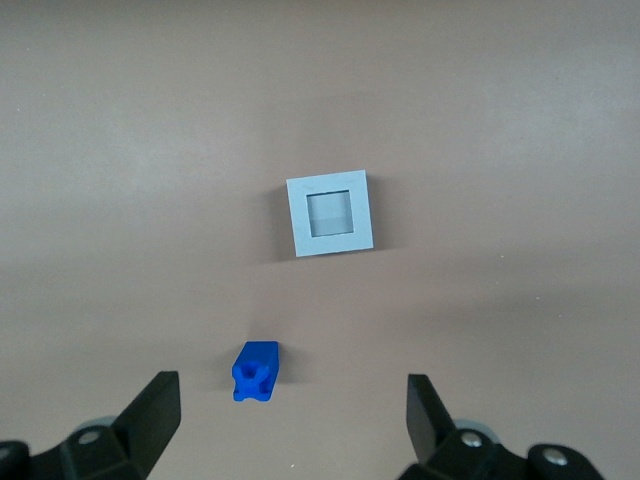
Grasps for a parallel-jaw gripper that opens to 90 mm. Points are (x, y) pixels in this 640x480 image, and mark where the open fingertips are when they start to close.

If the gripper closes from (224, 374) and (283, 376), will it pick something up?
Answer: Yes

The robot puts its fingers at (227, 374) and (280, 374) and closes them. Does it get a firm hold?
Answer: Yes

